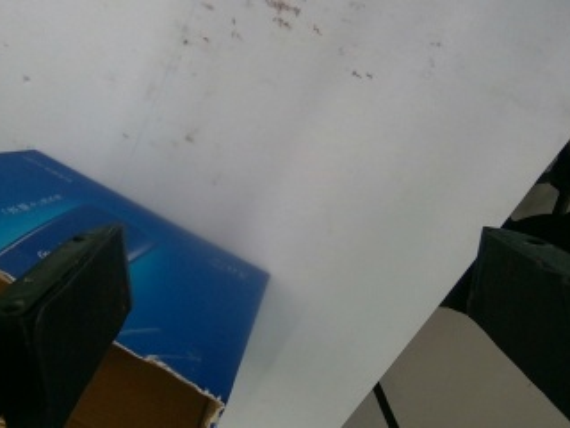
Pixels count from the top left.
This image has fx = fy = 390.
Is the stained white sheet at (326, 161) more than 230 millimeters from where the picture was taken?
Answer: yes
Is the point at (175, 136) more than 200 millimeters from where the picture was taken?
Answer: yes
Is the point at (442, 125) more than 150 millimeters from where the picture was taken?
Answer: yes
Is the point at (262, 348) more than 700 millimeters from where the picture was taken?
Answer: no
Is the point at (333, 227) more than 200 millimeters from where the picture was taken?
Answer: yes
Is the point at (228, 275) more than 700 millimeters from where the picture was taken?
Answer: no
